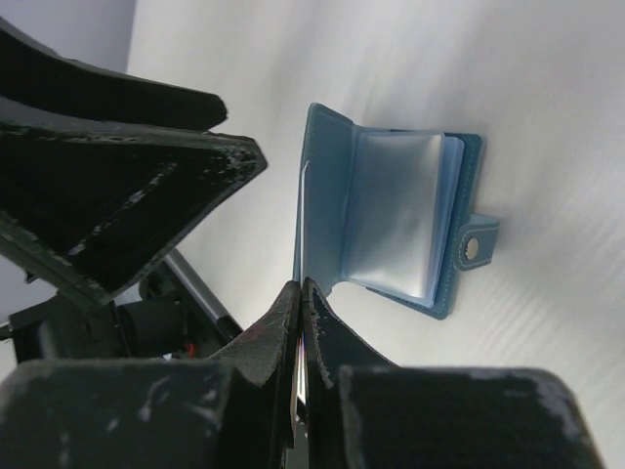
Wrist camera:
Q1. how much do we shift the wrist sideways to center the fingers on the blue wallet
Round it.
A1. 4 cm to the right

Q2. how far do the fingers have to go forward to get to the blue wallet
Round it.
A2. ~5 cm

